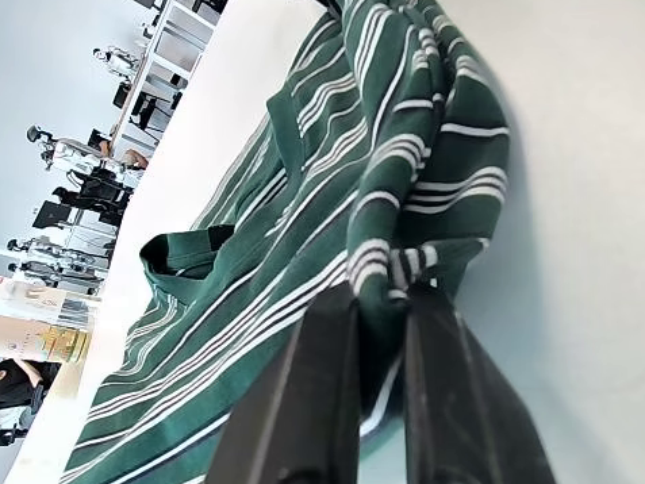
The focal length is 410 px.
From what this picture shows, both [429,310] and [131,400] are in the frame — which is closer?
[429,310]

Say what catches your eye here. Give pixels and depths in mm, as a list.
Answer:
- bunched hem (392, 234): 91 mm

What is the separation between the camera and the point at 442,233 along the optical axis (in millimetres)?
100

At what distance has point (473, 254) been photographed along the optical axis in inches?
3.94

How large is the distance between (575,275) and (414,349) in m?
0.054

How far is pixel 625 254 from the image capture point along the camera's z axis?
0.086m

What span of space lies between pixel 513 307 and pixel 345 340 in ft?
0.184

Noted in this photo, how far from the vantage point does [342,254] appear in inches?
5.04

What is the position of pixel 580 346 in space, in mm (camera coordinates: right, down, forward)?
(59, 24, 87)

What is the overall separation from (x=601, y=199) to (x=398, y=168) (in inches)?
1.97

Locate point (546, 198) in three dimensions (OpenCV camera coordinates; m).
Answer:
(0.060, -0.012, 0.104)

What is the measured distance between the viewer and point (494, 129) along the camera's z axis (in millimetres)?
109

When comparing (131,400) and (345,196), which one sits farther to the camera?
(131,400)

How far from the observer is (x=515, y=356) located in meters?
0.097

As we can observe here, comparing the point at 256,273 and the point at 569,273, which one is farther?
the point at 256,273

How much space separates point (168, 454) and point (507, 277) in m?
0.150

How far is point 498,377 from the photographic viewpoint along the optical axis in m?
0.062

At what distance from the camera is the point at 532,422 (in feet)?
0.186
